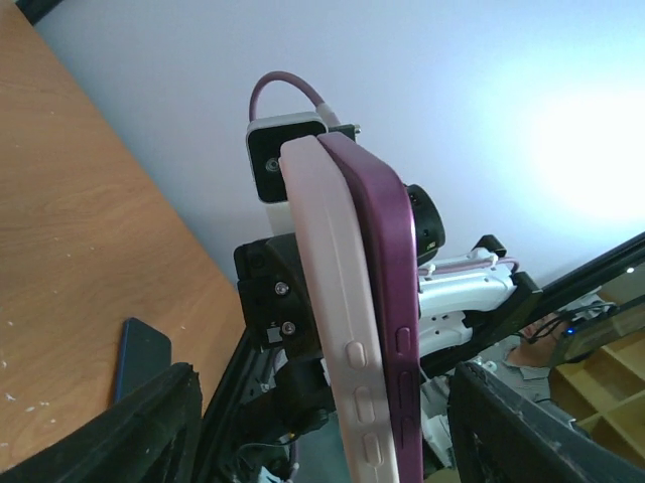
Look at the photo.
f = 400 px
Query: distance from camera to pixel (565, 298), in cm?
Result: ~78.5 centimeters
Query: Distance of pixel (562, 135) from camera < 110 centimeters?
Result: yep
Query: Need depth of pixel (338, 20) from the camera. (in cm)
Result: ~70.4 centimeters
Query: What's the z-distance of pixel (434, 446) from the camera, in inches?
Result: ~54.4 inches
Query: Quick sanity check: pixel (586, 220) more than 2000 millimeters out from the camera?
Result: nope
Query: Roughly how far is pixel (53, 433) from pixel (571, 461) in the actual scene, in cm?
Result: ~39.8 centimeters
